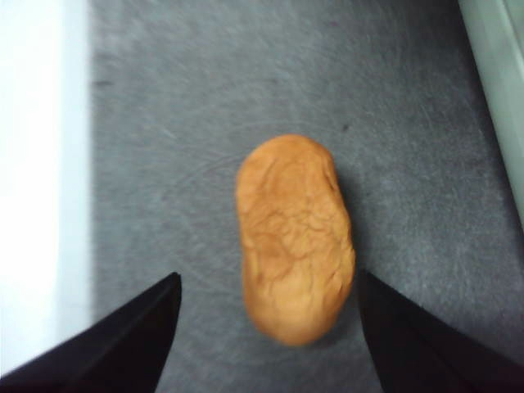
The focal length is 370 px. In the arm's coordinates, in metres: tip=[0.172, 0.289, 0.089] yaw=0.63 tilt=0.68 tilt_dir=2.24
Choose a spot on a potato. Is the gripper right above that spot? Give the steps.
Potato: at (295, 225)
Spot straight below the gripper: (272, 288)
Error right in the image ~ 0.010 m
Error up in the image ~ 0.025 m
Image right, in the arm's axes = (cos(yaw), sin(yaw)) = (cos(0.63), sin(0.63)) = (0.808, 0.589)
Image up, in the arm's axes = (-sin(yaw), cos(yaw)) = (-0.589, 0.808)
Move = error right * image right + error up * image up = 0.010 * (0.808, 0.589) + 0.025 * (-0.589, 0.808) = (-0.007, 0.026) m
Target = tip + move = (0.172, 0.289) + (-0.007, 0.026) = (0.165, 0.315) m
Distance to move = sqrt((-0.007)**2 + 0.026**2) = 0.027 m
Lined up (within 0.02 m)? 0.027 >= 0.02, so no
